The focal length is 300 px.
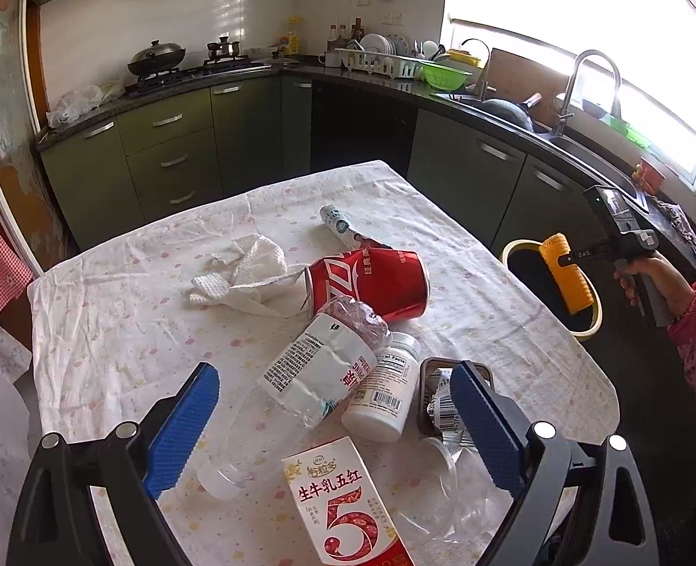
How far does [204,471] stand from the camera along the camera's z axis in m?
0.184

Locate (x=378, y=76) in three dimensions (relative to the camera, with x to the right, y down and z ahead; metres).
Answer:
(0.151, -0.929, 1.136)

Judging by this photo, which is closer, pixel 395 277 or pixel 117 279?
pixel 395 277

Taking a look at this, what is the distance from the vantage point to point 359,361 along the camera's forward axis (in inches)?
7.68

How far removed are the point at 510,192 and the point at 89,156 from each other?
1.641 metres

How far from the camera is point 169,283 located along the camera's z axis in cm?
31.2

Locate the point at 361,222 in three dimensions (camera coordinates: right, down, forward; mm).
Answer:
(19, -84, 421)

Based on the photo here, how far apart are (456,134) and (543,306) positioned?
702 mm

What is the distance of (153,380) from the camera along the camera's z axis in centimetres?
22.9

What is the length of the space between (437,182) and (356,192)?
63.0 cm

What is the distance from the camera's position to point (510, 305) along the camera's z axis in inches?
13.24

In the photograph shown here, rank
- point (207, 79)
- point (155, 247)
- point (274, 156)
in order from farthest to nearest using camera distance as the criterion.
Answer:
point (274, 156) > point (207, 79) > point (155, 247)

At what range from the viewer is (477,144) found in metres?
0.794

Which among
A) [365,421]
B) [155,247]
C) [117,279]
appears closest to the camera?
[365,421]

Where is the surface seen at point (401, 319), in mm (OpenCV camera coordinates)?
(50, 33, 280)

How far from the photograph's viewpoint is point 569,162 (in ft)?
1.964

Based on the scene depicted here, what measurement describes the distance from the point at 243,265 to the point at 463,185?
821 mm

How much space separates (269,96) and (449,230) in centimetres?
139.1

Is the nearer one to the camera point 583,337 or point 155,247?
point 155,247

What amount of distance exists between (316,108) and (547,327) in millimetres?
1326

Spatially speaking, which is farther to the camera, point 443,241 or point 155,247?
point 443,241

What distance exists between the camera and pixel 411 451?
215 millimetres

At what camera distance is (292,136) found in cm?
148.5
